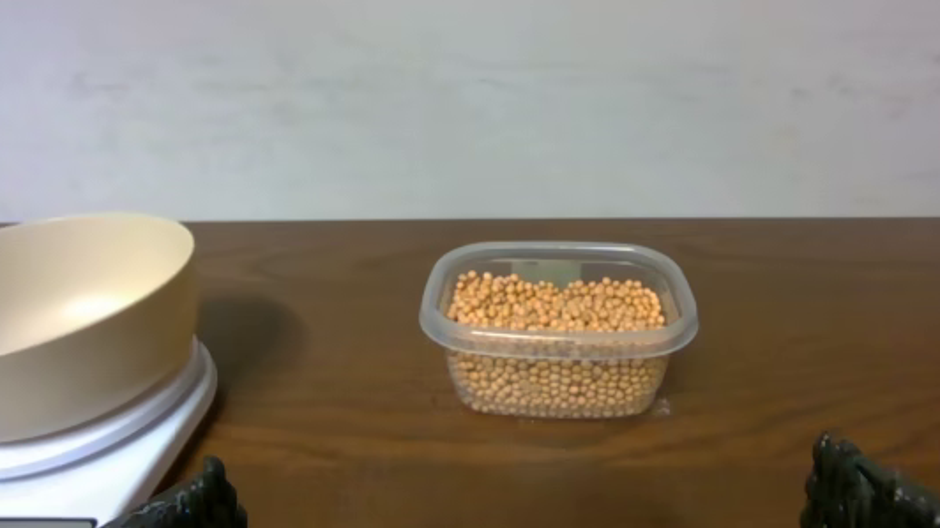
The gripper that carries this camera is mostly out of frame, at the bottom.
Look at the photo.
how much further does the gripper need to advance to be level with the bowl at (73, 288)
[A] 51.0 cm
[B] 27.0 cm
[B]
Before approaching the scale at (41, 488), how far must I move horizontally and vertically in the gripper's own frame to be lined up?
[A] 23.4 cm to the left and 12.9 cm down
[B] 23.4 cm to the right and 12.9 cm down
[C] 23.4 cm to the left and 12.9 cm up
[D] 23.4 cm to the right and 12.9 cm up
[A]
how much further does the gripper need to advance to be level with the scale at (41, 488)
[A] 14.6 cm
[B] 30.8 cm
[A]
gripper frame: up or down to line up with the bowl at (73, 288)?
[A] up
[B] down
[B]
